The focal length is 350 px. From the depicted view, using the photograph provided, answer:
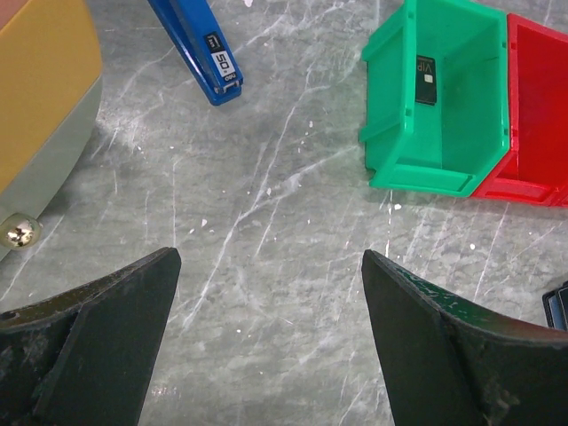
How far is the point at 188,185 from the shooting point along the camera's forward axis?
1.012ft

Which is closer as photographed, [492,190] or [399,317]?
[399,317]

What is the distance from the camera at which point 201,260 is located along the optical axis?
12.10 inches

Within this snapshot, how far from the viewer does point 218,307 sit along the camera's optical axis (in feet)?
1.01

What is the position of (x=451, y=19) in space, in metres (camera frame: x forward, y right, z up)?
(0.344, 0.168, 0.196)

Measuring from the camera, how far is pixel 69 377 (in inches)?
3.02

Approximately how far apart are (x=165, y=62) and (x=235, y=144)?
9.5 centimetres

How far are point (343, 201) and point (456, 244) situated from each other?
15.2cm

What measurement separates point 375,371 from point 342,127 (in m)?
0.25

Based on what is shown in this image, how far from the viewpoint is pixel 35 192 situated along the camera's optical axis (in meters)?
0.22

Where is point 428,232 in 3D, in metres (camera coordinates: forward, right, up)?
(0.387, 0.162, -0.020)

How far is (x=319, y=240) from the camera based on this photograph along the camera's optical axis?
0.34 meters

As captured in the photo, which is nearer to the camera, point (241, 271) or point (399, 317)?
point (399, 317)

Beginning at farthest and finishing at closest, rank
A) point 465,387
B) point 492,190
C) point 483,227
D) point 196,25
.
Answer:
point 483,227
point 492,190
point 196,25
point 465,387

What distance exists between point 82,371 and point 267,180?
0.860ft

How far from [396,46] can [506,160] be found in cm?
15.3

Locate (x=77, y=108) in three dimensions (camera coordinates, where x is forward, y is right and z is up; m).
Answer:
(0.203, -0.121, 0.063)

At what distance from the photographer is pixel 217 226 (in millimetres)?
314

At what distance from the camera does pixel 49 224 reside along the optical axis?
27.2cm

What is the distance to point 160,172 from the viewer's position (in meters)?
0.30

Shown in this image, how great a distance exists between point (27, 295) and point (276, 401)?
22.7 cm

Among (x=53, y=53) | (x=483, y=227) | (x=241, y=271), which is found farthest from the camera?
(x=483, y=227)

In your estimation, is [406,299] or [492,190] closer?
[406,299]
